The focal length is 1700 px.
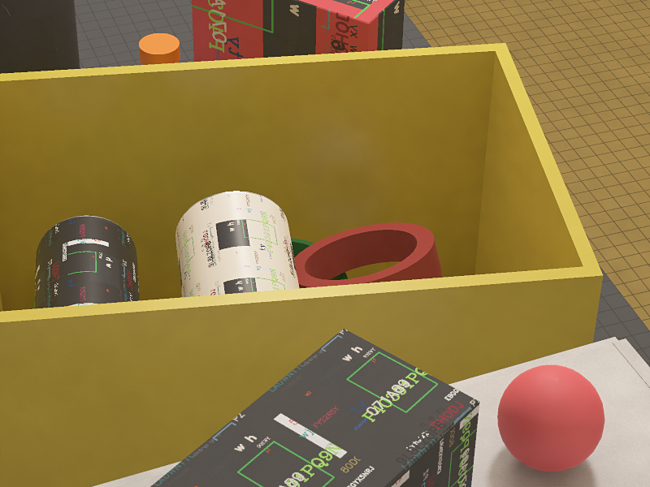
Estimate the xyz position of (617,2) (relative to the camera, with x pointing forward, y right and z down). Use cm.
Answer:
(290.5, 49.8, -41.2)

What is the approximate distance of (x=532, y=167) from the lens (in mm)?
1111

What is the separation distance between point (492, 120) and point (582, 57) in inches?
62.61

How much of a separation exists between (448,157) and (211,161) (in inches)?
6.82

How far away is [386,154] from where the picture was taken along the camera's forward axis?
1236 mm

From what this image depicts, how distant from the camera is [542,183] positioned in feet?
3.57

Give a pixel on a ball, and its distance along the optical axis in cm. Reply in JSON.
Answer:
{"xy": [551, 418], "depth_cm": 70.5}

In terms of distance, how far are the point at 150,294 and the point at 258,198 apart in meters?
0.23

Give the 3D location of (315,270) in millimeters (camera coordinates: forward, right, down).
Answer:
(1139, -6, 18)

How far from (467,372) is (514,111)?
20.7cm

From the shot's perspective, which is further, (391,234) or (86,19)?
(86,19)

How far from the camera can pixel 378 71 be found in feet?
3.90

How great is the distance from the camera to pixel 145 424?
102.4 cm

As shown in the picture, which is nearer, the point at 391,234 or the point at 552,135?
the point at 391,234

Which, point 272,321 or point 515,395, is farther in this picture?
point 272,321

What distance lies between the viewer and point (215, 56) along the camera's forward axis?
1326 mm

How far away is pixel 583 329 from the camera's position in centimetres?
102.5

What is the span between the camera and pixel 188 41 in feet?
5.29
